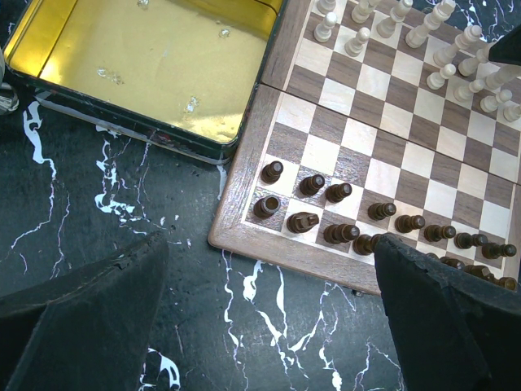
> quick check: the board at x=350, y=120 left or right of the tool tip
right
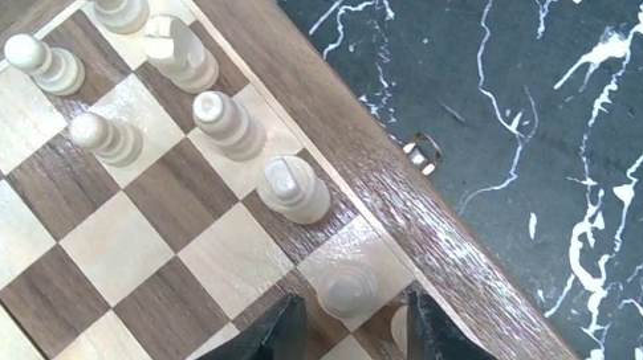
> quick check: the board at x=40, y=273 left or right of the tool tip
left
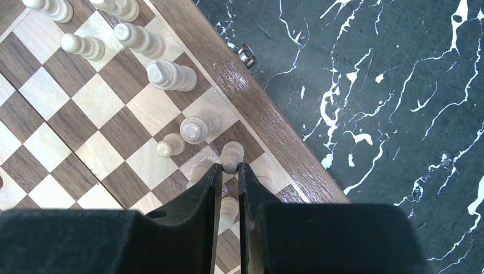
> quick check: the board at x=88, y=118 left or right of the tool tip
left
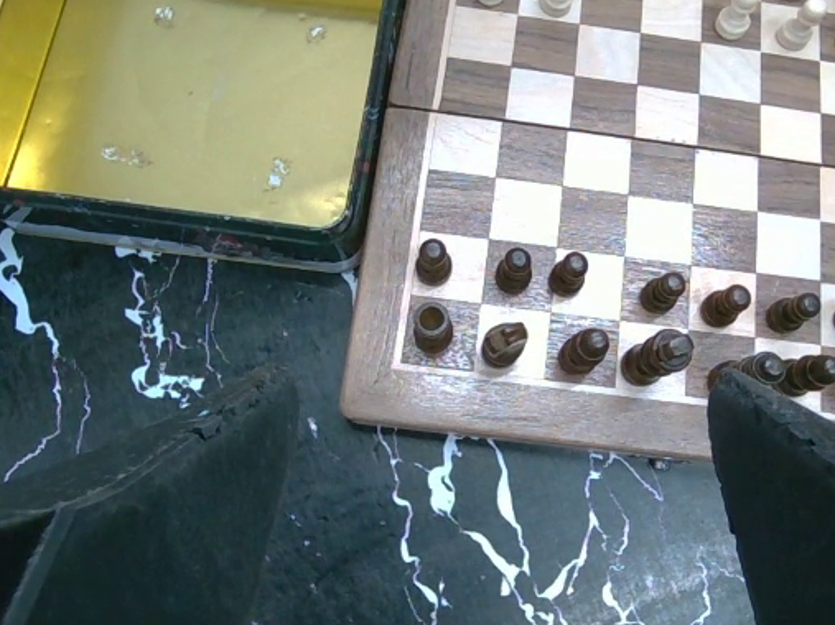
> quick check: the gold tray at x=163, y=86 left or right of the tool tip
left
